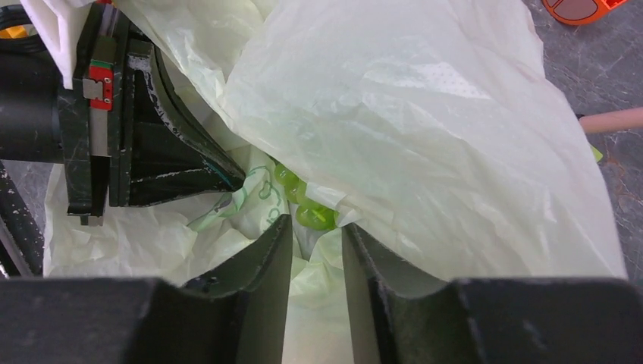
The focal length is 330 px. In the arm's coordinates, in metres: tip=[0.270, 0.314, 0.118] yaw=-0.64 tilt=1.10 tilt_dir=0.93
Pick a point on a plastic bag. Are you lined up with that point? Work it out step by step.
Plastic bag: pixel (391, 94)
Going straight down, the gripper lands at: (318, 231)
Error right in the image ≈ 0.023 m
Error up in the image ≈ 0.033 m
Image right, in the arm's axes = (cos(yaw), sin(yaw)) = (cos(-0.64), sin(-0.64)) = (0.802, -0.597)
Image up, in the arm's axes = (-sin(yaw), cos(yaw)) = (0.597, 0.802)
Move = error right * image right + error up * image up = 0.023 * (0.802, -0.597) + 0.033 * (0.597, 0.802) = (0.038, 0.013) m
Target = tip + move = (0.270, 0.314) + (0.038, 0.013) = (0.308, 0.327) m
Length of the move = sqrt(0.038^2 + 0.013^2) = 0.040 m
Lined up (within 0.02 m)? 0.040 >= 0.02, so no
